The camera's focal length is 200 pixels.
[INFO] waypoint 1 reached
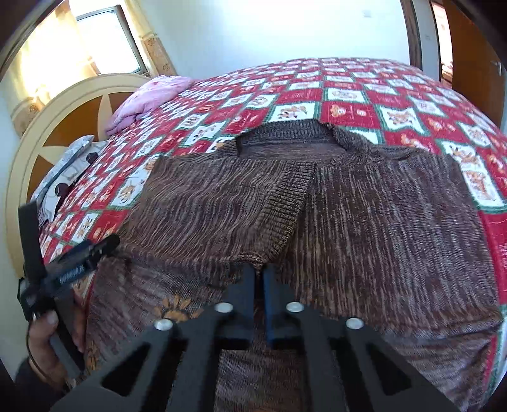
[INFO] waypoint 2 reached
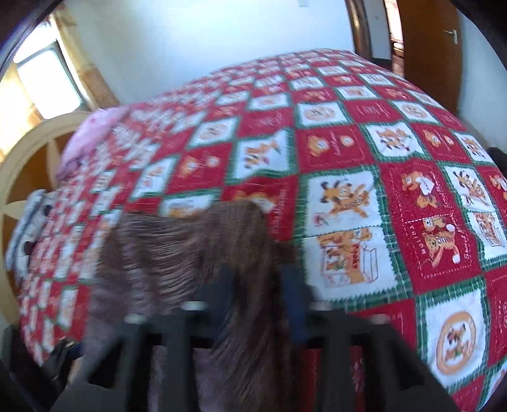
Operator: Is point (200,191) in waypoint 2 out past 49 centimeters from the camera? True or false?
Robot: False
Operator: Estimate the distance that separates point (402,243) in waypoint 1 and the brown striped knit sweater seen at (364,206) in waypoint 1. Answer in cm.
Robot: 4.2 centimeters
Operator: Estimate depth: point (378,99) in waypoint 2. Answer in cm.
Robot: 26.2 centimeters
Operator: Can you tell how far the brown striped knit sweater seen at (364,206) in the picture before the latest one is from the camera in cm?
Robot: 13.5 centimeters
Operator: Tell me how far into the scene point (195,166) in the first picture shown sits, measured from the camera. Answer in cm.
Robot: 24.0 centimeters
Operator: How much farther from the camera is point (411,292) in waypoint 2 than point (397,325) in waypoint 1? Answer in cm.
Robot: 2.4 centimeters
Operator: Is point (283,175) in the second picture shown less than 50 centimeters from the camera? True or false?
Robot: True
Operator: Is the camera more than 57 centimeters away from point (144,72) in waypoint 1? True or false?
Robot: True
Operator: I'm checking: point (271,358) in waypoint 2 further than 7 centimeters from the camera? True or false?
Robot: True
